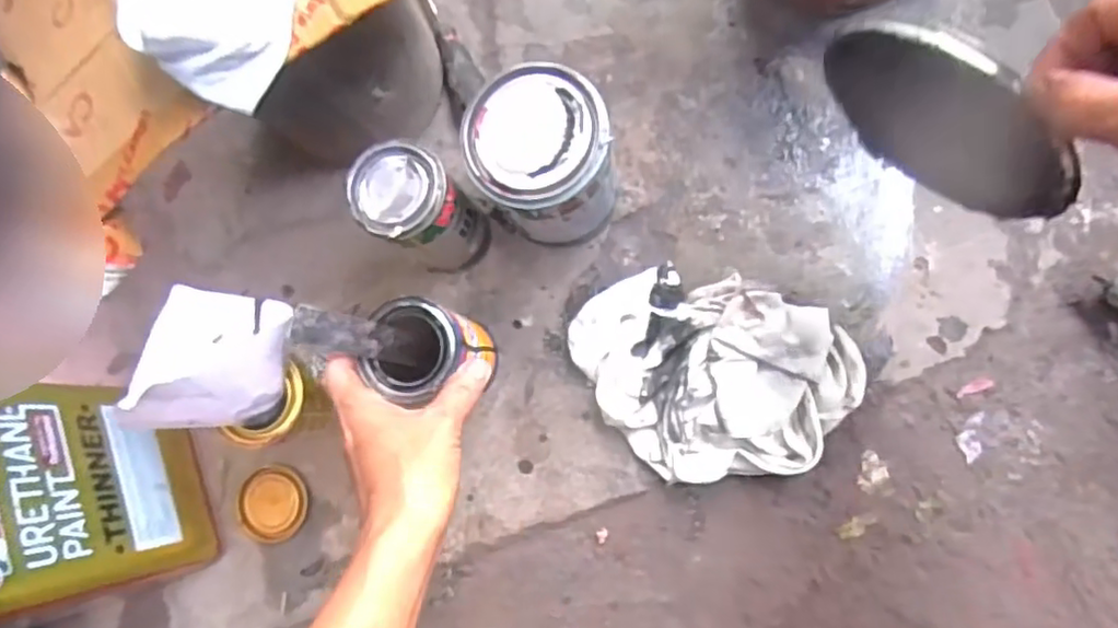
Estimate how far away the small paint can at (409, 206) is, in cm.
56.5
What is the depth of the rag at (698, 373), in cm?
56.5
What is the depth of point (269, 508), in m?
0.617
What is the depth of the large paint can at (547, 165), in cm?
55.0
